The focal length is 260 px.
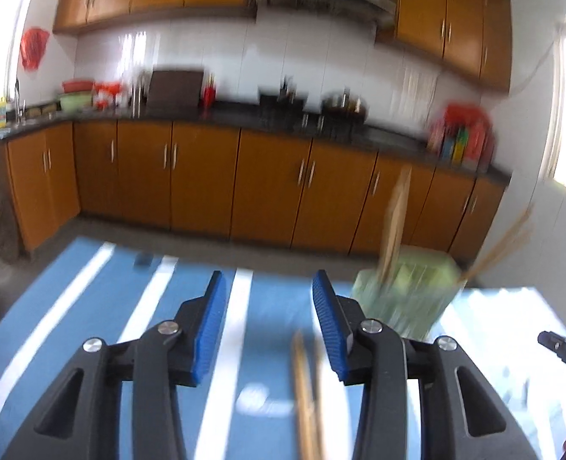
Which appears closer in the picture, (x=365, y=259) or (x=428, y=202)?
(x=428, y=202)

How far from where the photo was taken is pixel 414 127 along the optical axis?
1778 mm

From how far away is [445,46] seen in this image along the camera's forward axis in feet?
3.775

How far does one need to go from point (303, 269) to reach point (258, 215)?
1.353ft

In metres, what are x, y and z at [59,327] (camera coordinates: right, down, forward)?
(-0.305, 0.142, 0.242)

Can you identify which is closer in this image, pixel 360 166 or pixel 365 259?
pixel 360 166

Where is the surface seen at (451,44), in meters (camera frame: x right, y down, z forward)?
(1.165, -1.207, 1.137)

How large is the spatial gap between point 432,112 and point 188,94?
1.902 m

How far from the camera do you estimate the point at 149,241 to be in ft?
4.816

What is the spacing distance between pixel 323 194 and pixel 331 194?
0.049m

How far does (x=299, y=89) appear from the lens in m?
1.663

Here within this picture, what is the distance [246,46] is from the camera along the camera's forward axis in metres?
1.503

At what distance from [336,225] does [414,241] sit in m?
0.585

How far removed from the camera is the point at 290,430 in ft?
0.732

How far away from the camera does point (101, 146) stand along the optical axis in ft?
4.141

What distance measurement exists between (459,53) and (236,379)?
6.761 ft

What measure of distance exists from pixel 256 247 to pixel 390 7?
172.9 cm

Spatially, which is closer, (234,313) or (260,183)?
(234,313)

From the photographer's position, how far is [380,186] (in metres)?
1.423

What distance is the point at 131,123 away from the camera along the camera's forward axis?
1209 millimetres

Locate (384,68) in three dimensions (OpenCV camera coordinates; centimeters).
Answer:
(77.9, -118.7, 156.8)
